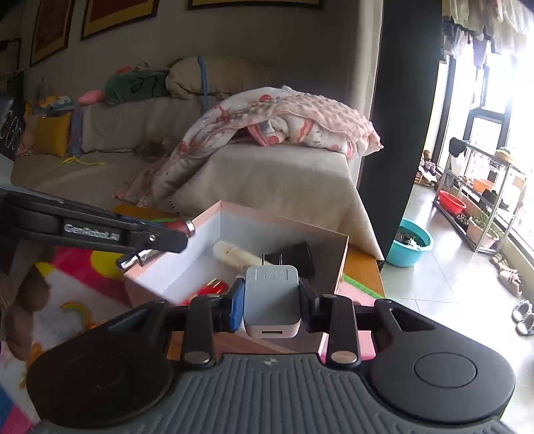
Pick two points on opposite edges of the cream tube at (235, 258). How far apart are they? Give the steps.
True span ≈ 2.8 cm
Edges: (231, 267), (240, 248)
Span in pixels = √((240 - 231)² + (267 - 248)²) = 21 px
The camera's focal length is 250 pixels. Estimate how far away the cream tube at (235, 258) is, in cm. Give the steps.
Depth = focal length · true span / span in pixels = 250 · 2.8 / 21 = 33.3 cm
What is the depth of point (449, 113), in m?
2.465
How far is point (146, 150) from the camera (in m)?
0.904
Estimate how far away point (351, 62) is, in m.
0.569
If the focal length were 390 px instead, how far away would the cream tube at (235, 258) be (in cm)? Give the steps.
Depth = focal length · true span / span in pixels = 390 · 2.8 / 21 = 52.0 cm
